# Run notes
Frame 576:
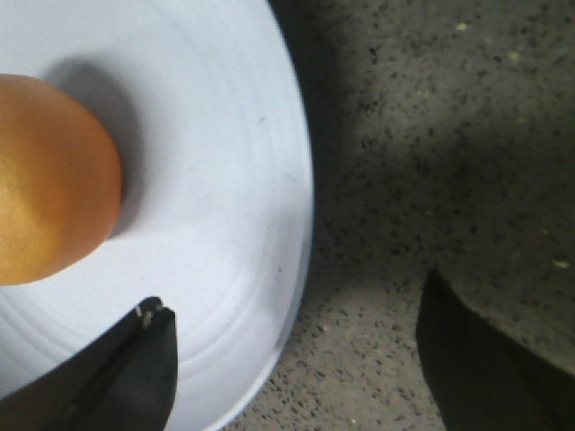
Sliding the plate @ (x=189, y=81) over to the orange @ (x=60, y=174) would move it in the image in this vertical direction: down.
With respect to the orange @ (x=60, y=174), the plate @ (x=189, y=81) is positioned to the right in the frame.
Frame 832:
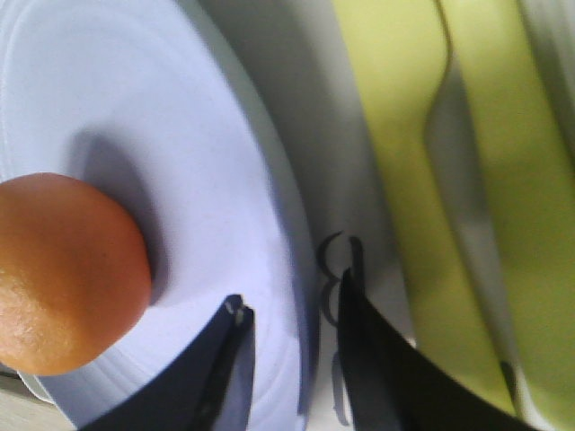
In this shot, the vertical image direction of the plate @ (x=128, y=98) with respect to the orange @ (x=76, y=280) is up.
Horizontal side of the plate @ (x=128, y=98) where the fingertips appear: right
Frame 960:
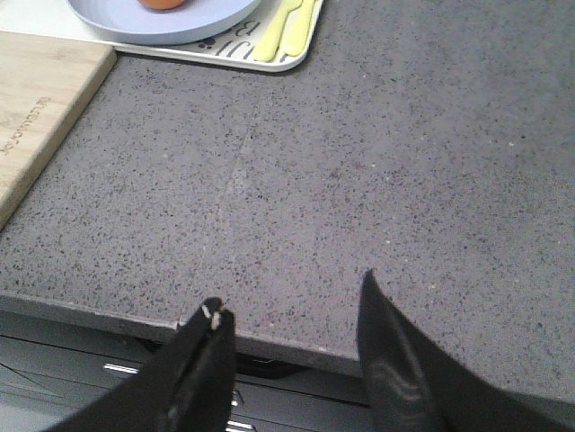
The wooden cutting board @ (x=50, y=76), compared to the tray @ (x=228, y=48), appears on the left side in the image.
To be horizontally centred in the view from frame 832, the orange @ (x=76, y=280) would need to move right.
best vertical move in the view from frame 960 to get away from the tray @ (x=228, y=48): down
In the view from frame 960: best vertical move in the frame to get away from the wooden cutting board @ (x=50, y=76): down
